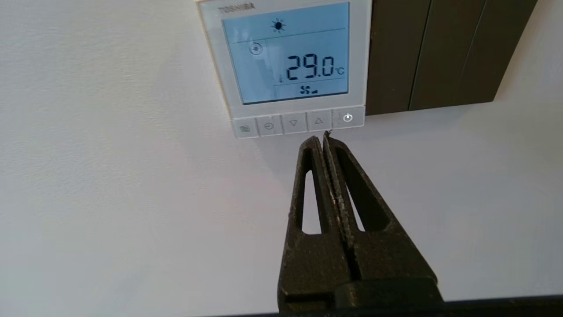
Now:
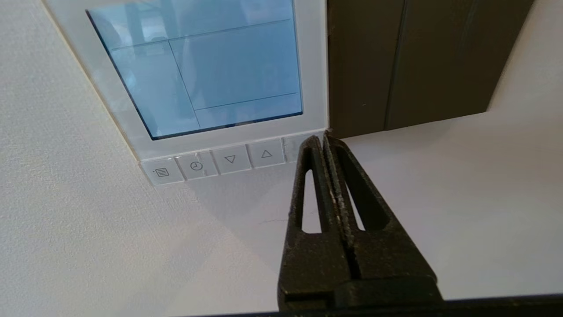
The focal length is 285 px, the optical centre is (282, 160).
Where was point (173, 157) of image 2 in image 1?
[254, 118]
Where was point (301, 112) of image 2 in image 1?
[346, 91]
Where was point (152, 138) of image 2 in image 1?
[243, 103]
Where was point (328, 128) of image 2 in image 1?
[364, 105]
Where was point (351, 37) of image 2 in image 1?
[387, 41]
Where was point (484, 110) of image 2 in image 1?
[492, 100]
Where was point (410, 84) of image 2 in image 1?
[429, 76]
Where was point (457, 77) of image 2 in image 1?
[466, 73]
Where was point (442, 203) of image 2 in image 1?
[454, 178]
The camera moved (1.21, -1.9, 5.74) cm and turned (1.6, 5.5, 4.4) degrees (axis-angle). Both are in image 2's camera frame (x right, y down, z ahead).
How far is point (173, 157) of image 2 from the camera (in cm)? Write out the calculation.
In image 1: (254, 118)
Lens distortion: small
With the camera's turn undone = (254, 118) rotated by (-1.6, -5.5, -4.4) degrees = (223, 129)
Disparity in x = 223 - 173 = 50 px
Pixels from centre = 223 - 282 = -59 px
Depth = (focal length × move right - pixels from centre × move ahead) / disparity = (285 × 1.21 - (-59) × 5.74) / 50 = (344.85 - (-338.66)) / 50 = 683.51 / 50 = 13.7 cm
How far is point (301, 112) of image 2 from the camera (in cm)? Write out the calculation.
In image 1: (346, 91)
Lens distortion: small
With the camera's turn undone = (346, 91) rotated by (-1.6, -5.5, -4.4) degrees = (312, 97)
Disparity in y = 97 - 112 = -15 px
Pixels from centre = 97 - 160 = -63 px
Depth = (focal length × move down - pixels from centre × move ahead) / disparity = (285 × (-1.9) - (-63) × 5.74) / (-15) = (-541.5 - (-361.62)) / (-15) = -179.88 / (-15) = 12.0 cm
